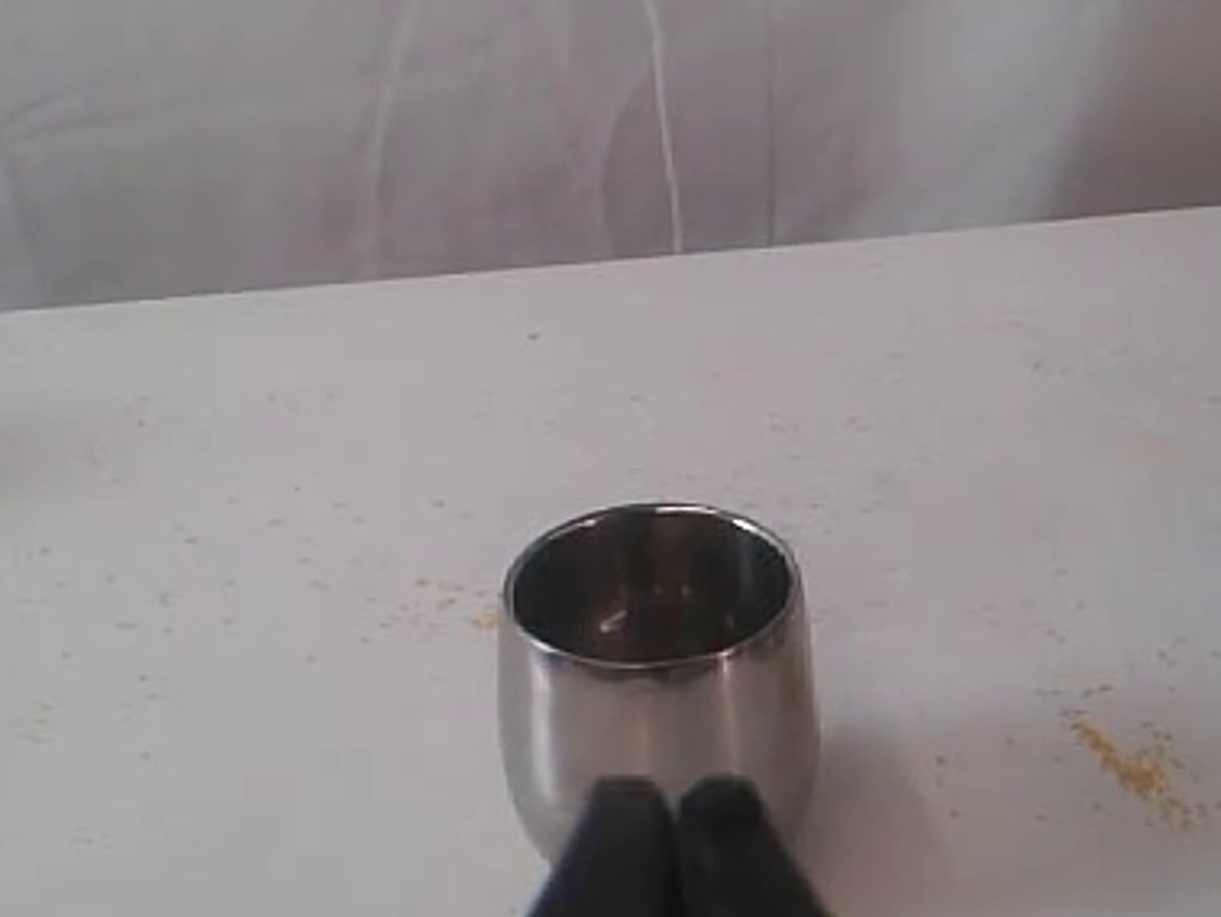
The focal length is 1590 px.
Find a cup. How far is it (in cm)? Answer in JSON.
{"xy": [650, 637], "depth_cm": 38.7}
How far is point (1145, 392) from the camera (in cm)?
57.9
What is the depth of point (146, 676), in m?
0.464
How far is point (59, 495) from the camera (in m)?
0.571
